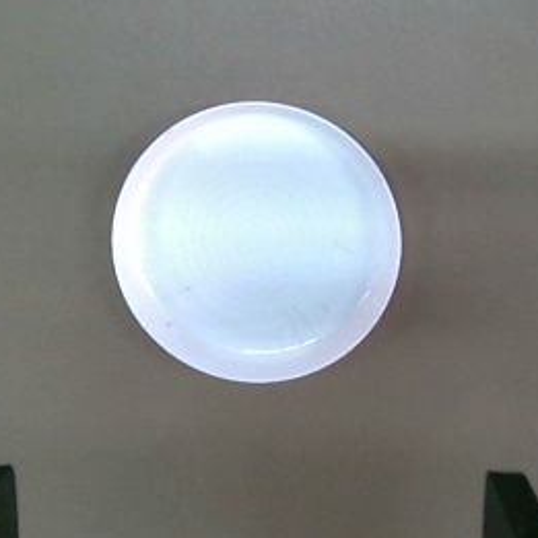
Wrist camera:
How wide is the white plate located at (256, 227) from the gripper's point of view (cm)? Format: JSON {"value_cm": 18.7}
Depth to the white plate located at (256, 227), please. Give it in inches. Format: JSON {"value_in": 20.8}
